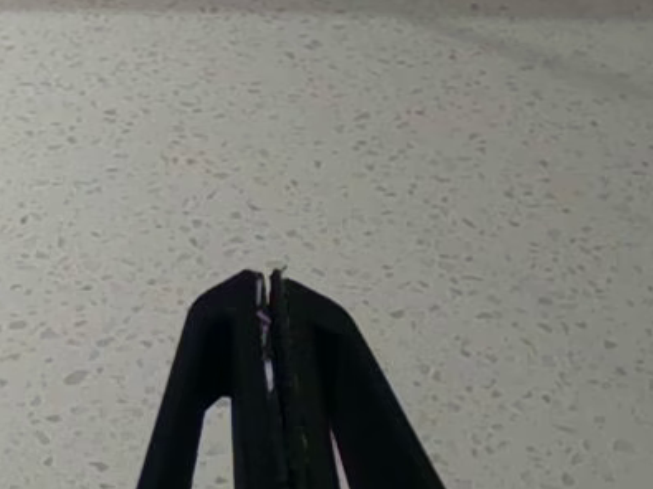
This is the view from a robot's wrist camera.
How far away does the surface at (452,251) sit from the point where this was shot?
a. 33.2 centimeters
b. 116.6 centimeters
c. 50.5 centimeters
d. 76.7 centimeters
a
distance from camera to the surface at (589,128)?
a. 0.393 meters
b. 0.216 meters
a
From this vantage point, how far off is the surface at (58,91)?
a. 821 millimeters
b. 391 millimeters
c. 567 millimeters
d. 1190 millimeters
b
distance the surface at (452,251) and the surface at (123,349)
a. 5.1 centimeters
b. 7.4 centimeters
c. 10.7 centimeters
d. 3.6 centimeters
c
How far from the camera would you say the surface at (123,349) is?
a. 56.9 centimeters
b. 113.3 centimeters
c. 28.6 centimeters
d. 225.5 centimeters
c
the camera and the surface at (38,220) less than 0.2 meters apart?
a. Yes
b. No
b
